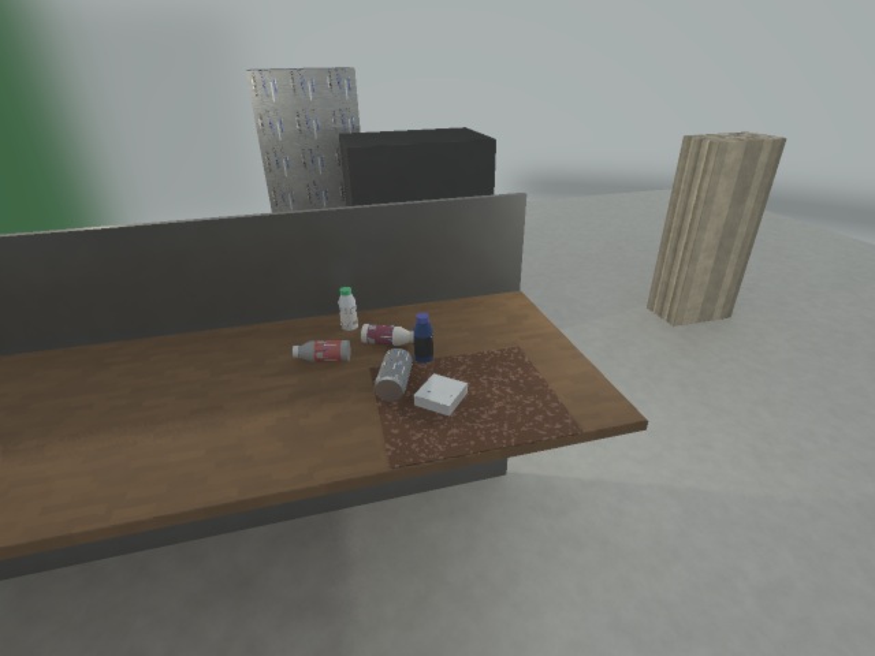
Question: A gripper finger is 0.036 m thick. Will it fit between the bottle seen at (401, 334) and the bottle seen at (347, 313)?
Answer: Yes

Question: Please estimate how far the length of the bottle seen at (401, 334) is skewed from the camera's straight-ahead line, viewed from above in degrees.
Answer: 79 deg

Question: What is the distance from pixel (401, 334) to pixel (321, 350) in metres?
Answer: 0.199 m

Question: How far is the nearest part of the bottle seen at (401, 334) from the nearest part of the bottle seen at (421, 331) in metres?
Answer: 0.029 m

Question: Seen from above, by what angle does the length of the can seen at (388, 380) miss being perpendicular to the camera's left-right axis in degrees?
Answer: 6 deg

